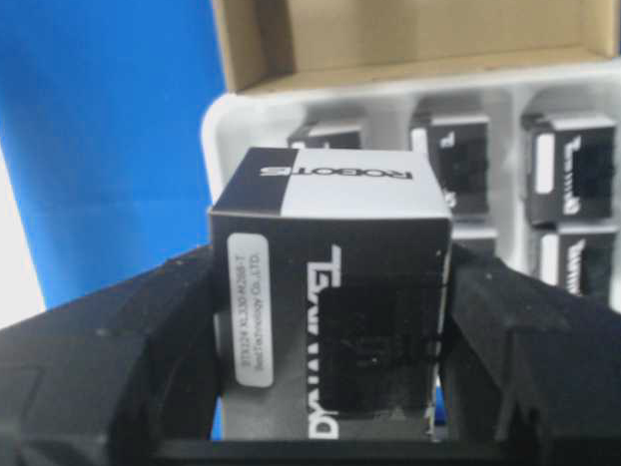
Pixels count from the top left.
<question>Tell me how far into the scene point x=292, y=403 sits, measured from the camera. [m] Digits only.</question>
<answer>0.134</answer>
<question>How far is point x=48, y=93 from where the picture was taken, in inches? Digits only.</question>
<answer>18.8</answer>
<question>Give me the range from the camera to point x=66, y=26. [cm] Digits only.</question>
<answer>45.9</answer>
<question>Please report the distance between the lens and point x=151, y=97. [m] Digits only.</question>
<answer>0.468</answer>
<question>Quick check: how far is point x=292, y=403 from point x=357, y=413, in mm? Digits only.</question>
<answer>14</answer>
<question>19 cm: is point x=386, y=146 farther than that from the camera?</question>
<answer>Yes.</answer>
